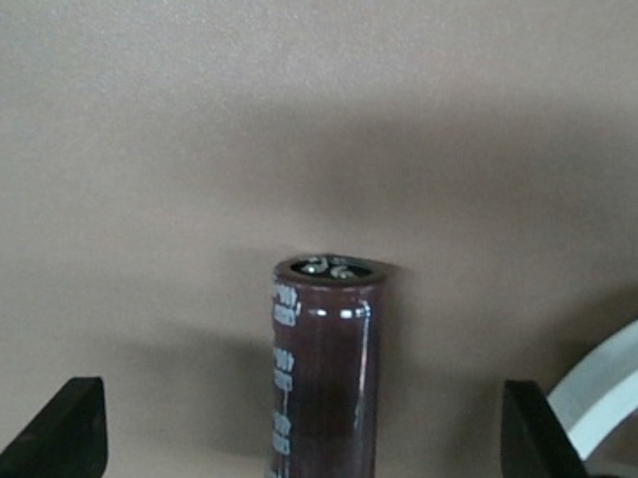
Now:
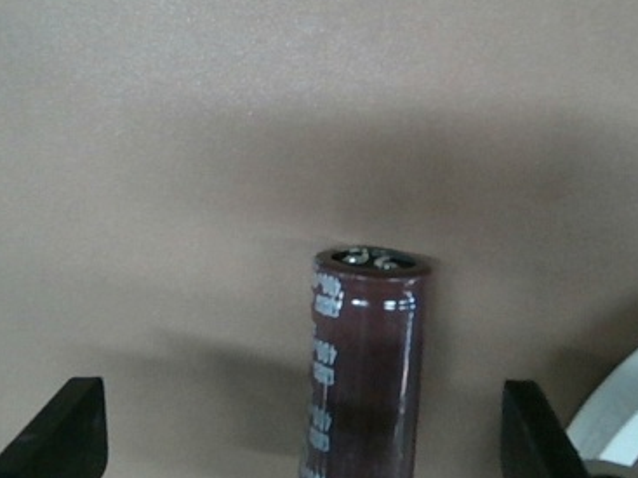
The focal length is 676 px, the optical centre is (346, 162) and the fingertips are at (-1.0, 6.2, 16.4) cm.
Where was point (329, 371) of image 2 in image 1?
[288, 378]
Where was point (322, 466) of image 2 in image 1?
[284, 469]
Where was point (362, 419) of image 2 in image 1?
[321, 425]
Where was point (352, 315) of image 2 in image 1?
[308, 324]
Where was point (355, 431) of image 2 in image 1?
[314, 436]
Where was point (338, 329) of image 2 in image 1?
[295, 337]
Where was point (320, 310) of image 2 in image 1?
[279, 319]
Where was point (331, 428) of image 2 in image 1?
[291, 433]
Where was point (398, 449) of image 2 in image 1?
[357, 453]
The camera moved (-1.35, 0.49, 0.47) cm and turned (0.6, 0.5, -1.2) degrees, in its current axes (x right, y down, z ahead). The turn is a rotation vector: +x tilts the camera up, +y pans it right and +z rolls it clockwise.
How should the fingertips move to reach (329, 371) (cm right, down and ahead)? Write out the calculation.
Match in image 1: (288, 378)
Lens distortion: small
Without the rotation = (288, 378) rotated by (-0.6, -0.5, 1.2) degrees = (277, 385)
Shift in x = 277 - 329 = -52 px
Pixels from centre = 277 - 346 = -69 px
Depth = (focal length * move right - pixels from centre * move ahead) / shift = (676 * (-1.35) - (-69) * 0.47) / (-52) = (-912.6 - (-32.43)) / (-52) = -880.17 / (-52) = 16.9 cm
Right of the camera = (x - centre x) * depth / focal length = (329 - 346) * 16.9 / 676 = -0.4 cm
Down from the camera = (y - centre y) * depth / focal length = (371 - 162) * 16.9 / 676 = 5.2 cm
From the fingertips = (right, down, depth) - fingertips = (-0.4, 5.2, 16.9) - (-1.0, 6.2, 16.4) = (0.6, -1.0, 0.5) cm
Between the fingers? maybe
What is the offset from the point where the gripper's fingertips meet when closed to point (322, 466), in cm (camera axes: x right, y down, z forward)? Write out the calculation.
Match in image 1: (284, 469)
Lens distortion: small
Without the rotation = (284, 469) rotated by (-0.6, -0.5, 1.2) degrees = (271, 476)
Shift in x = 271 - 322 = -51 px
Pixels from centre = 271 - 346 = -75 px
Depth = (focal length * move right - pixels from centre * move ahead) / shift = (676 * (-1.35) - (-75) * 0.47) / (-51) = (-912.6 - (-35.25)) / (-51) = -877.35 / (-51) = 17.2 cm
Right of the camera = (x - centre x) * depth / focal length = (322 - 346) * 17.2 / 676 = -0.6 cm
Down from the camera = (y - centre y) * depth / focal length = (466 - 162) * 17.2 / 676 = 7.7 cm
From the fingertips = (right, down, depth) - fingertips = (-0.6, 7.7, 17.2) - (-1.0, 6.2, 16.4) = (0.4, 1.5, 0.8) cm
Between the fingers? maybe
